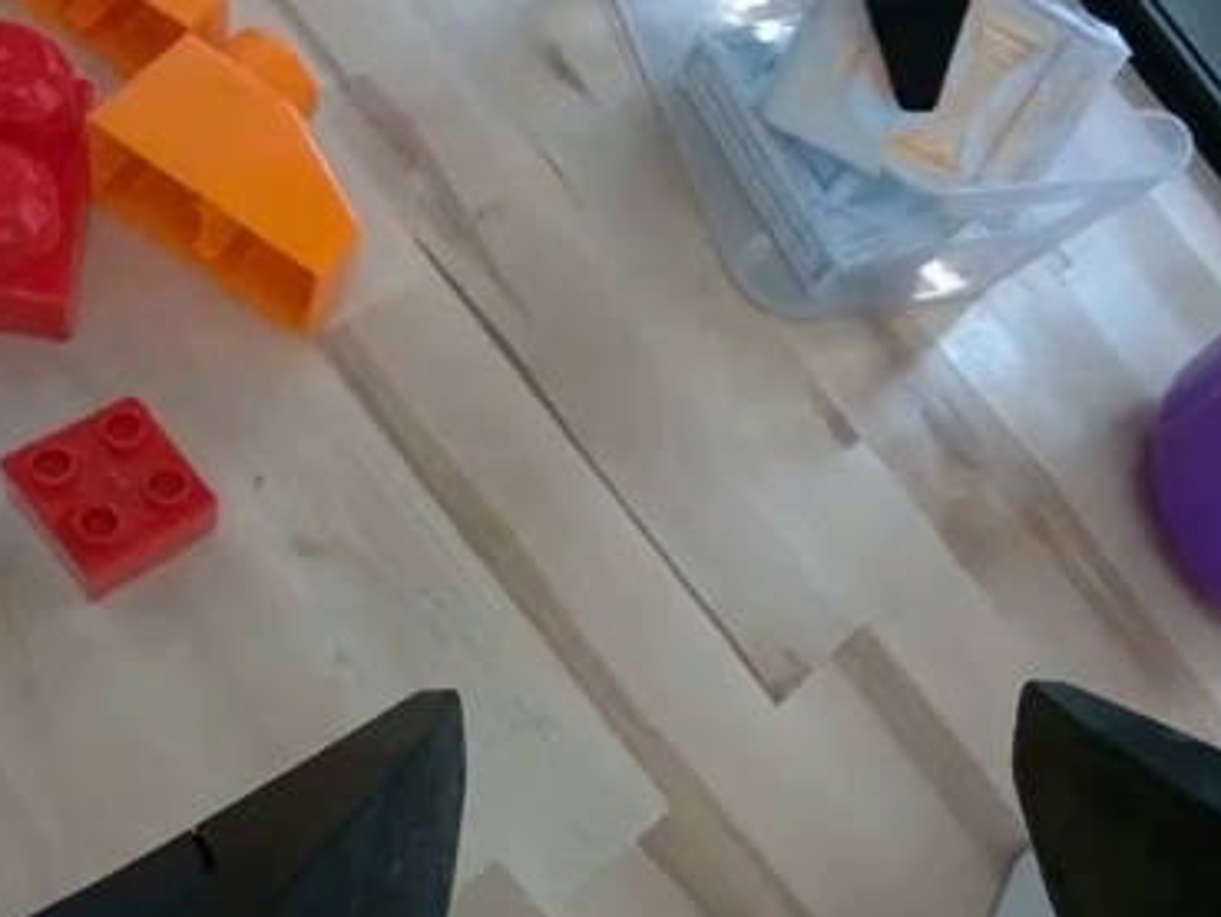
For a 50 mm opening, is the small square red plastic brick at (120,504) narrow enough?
yes
